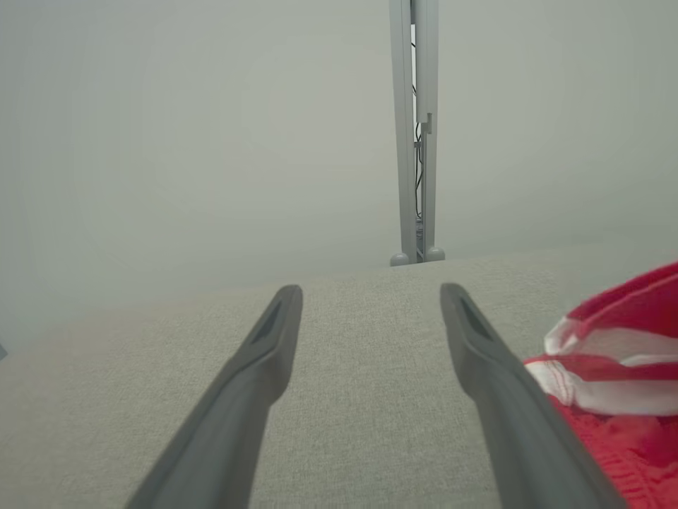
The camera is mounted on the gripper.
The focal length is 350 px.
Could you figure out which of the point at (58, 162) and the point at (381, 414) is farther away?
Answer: point at (58, 162)
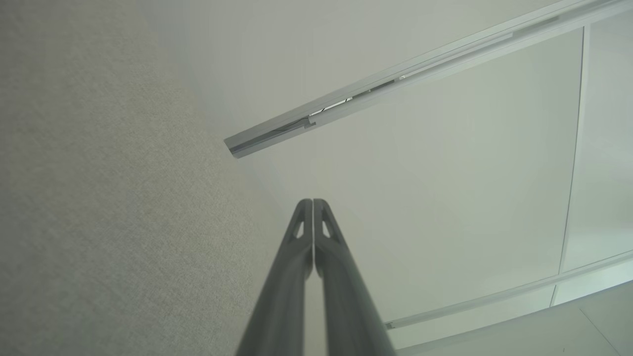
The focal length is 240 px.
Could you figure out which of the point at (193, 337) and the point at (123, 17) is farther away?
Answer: point at (123, 17)
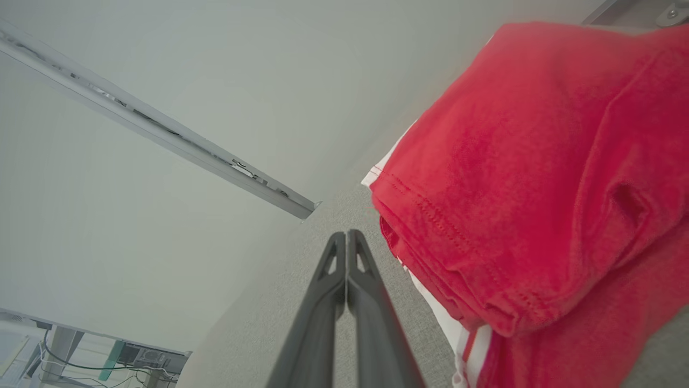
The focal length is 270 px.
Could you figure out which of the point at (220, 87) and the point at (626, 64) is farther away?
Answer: point at (220, 87)
